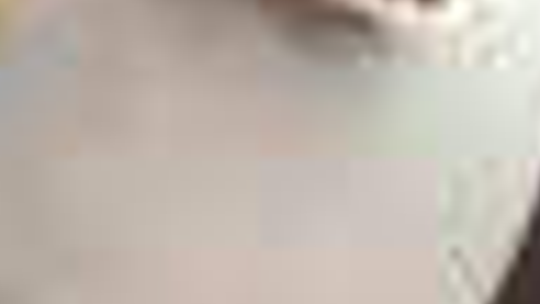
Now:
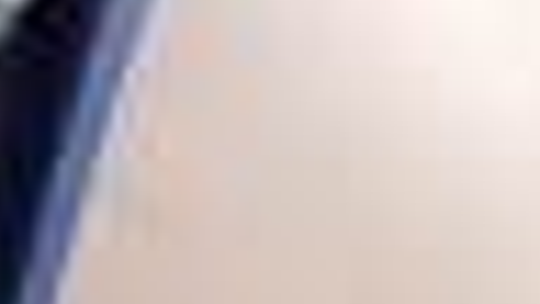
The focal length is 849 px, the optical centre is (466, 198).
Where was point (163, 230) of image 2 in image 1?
out of view
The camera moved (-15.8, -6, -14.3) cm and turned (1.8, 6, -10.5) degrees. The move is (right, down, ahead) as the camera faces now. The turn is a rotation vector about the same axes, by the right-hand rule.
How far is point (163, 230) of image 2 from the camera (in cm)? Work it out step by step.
Match in image 1: out of view, so can't triangulate
Depth ≈ 37.8 cm
